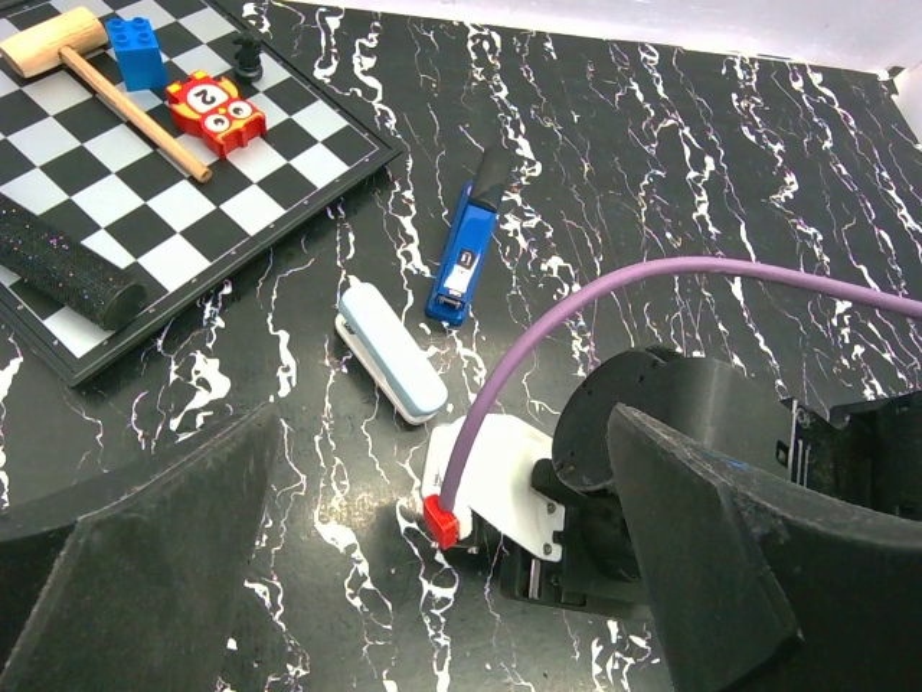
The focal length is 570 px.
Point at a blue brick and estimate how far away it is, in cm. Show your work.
Position in the image: (141, 51)
Edges: (118, 63), (161, 49)
Span in pixels = √((161 - 118)² + (63 - 49)²) = 45 px
True span ≈ 3.4 cm
Depth = focal length × true span / span in pixels = 570 × 3.4 / 45 = 43.1 cm
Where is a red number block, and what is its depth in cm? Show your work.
Position in the image: (215, 111)
Edges: (181, 82), (246, 144)
Span in pixels = √((246 - 181)² + (144 - 82)²) = 90 px
True span ≈ 7.1 cm
Depth = focal length × true span / span in pixels = 570 × 7.1 / 90 = 45.0 cm
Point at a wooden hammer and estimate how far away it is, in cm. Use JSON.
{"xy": [101, 80], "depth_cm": 43.4}
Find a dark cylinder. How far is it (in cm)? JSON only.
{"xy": [65, 267], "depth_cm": 34.8}
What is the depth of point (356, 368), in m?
0.42
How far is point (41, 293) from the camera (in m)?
0.37
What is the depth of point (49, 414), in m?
0.36
